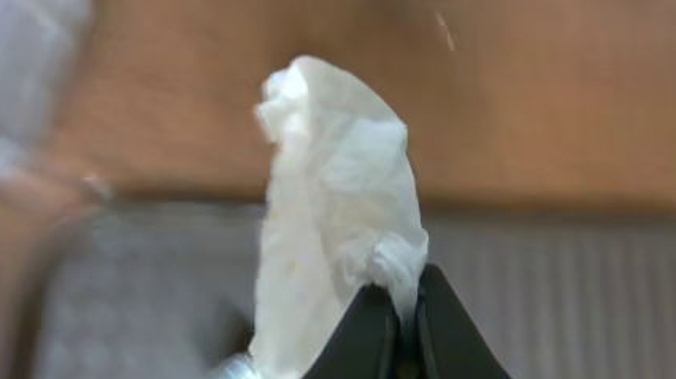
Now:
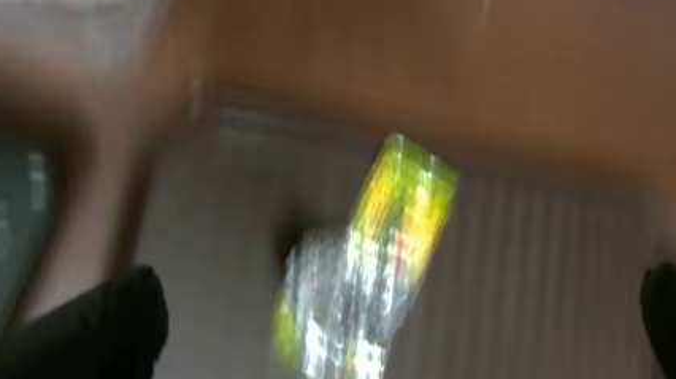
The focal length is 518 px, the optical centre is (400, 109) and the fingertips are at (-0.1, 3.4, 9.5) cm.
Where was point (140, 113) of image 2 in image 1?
[31, 232]
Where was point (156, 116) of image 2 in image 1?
[47, 233]
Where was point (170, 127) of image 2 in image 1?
[65, 240]
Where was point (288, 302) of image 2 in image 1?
out of view
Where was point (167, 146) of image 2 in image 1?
[65, 262]
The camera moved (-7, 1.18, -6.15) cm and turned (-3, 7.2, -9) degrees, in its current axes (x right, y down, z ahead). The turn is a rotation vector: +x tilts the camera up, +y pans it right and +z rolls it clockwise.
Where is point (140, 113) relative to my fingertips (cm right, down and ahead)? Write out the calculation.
In image 1: (31, 232)
Lens distortion: small
Without the rotation = (31, 232) rotated by (3, -7.2, 9) degrees = (-88, 145)
Parallax in x = -88 - 140 = -228 px
Pixels from centre = -88 - 400 = -488 px
Depth = (focal length * move right - pixels from centre * move ahead) / parallax = (518 * (-7) - (-488) * (-6.15)) / (-228) = (-3626 - 3001.2) / (-228) = -6627.2 / (-228) = 29.1 cm
Right of the camera ~ -14.8 cm
Down from the camera ~ 0.2 cm
From the fingertips = (right, down, depth) - fingertips = (-14.8, 0.2, 29.1) - (-0.1, 3.4, 9.5) = (-14.7, -3.2, 19.6) cm
Would closing now pinch that exact spot? no
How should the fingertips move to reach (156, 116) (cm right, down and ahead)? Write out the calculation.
In image 1: (47, 233)
Lens distortion: small
Without the rotation = (47, 233) rotated by (3, -7.2, 9) degrees = (-69, 149)
Parallax in x = -69 - 156 = -225 px
Pixels from centre = -69 - 400 = -469 px
Depth = (focal length * move right - pixels from centre * move ahead) / parallax = (518 * (-7) - (-469) * (-6.15)) / (-225) = (-3626 - 2884.35) / (-225) = -6510.35 / (-225) = 28.9 cm
Right of the camera ~ -13.8 cm
Down from the camera ~ 0.4 cm
From the fingertips = (right, down, depth) - fingertips = (-13.8, 0.4, 28.9) - (-0.1, 3.4, 9.5) = (-13.7, -3.0, 19.4) cm
Would closing now pinch that exact spot? no
